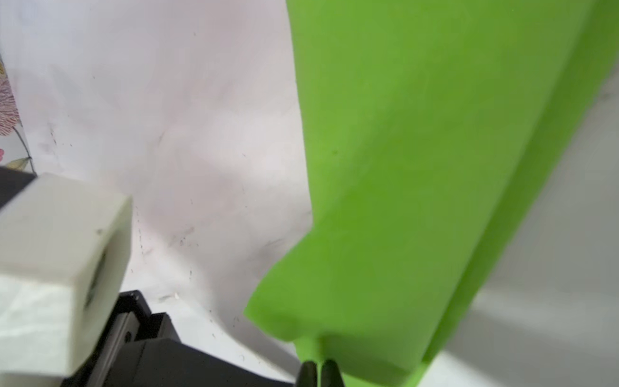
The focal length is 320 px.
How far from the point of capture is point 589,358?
0.07m

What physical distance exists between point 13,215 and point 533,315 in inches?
4.47

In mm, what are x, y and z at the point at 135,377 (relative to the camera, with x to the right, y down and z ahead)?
(-60, 60, 111)

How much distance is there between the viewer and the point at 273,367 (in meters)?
0.16

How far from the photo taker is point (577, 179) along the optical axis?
6.2 cm

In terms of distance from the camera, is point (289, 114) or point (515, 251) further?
point (289, 114)

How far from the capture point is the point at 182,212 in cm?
18.7

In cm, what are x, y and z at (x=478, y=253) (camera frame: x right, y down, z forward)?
(4.3, 1.4, 7.9)

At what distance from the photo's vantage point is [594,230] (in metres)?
0.06

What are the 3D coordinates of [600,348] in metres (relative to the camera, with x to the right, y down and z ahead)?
(0.063, 0.031, 0.067)

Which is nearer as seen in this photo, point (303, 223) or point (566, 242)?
point (566, 242)

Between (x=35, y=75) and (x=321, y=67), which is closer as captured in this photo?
(x=321, y=67)

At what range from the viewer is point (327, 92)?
0.09 meters

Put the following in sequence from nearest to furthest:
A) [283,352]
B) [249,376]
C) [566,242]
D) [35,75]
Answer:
1. [566,242]
2. [249,376]
3. [283,352]
4. [35,75]

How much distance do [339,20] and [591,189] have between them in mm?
67

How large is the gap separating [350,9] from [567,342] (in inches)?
3.56

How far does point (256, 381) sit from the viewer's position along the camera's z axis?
0.382ft

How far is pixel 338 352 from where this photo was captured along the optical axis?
0.10m

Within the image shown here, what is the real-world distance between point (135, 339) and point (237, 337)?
57mm

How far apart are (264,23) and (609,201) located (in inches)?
3.96

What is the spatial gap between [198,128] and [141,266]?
0.17 meters

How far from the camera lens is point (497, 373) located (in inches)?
3.34

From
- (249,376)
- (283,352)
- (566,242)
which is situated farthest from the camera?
(283,352)
